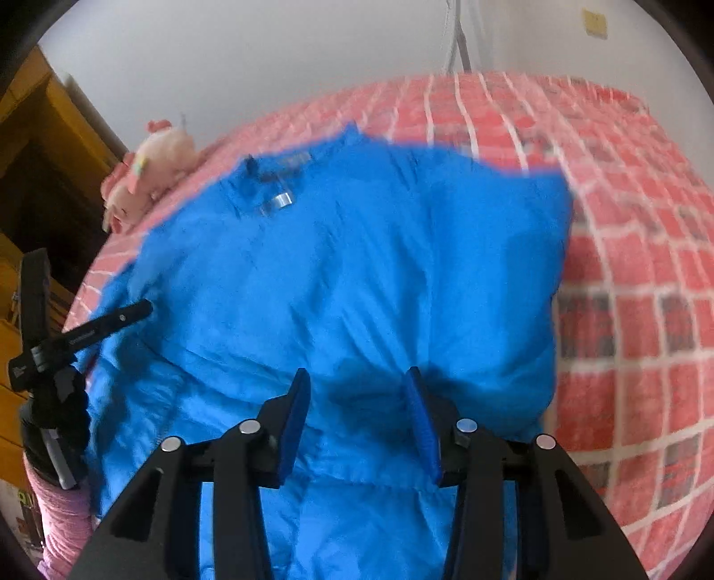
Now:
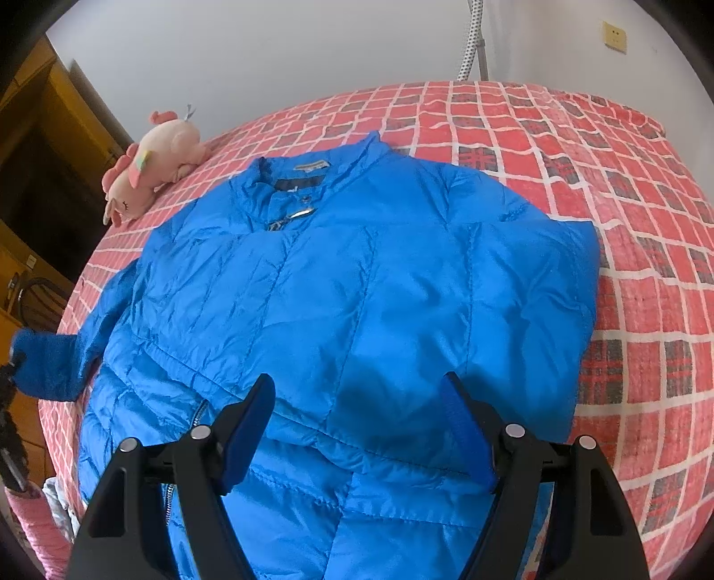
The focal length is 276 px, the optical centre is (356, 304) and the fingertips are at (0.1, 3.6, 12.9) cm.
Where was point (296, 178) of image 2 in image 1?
[280, 171]
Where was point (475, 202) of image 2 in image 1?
[443, 171]
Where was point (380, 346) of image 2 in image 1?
[349, 305]
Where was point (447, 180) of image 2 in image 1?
[417, 155]
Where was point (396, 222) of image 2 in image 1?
[369, 197]
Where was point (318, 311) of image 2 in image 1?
[292, 278]
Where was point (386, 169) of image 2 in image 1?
[361, 154]
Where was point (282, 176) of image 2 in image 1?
[268, 170]
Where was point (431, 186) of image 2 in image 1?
[402, 163]
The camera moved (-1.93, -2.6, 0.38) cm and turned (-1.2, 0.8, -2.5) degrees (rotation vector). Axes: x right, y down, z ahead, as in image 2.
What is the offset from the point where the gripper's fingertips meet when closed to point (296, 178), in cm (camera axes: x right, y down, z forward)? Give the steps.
In image 1: (280, 171)
Lens distortion: too large to triangulate
Estimated depth: about 27.2 cm
Right of the camera: about -6.6 cm
Down from the camera: about -13.7 cm
Offset = (right, down, depth) - fingertips = (-6.6, -13.7, 27.2) - (0.1, 3.6, 12.9) = (-6.7, -17.3, 14.3) cm
Between the fingers? no
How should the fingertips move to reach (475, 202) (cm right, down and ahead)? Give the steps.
In image 1: (443, 171)
Lens distortion: too large to triangulate
Estimated depth: about 18.2 cm
Right of the camera: about 8.9 cm
Down from the camera: about -7.7 cm
Offset = (right, down, depth) - fingertips = (8.9, -7.7, 18.2) - (0.1, 3.6, 12.9) = (8.8, -11.3, 5.3) cm
Between the fingers? no
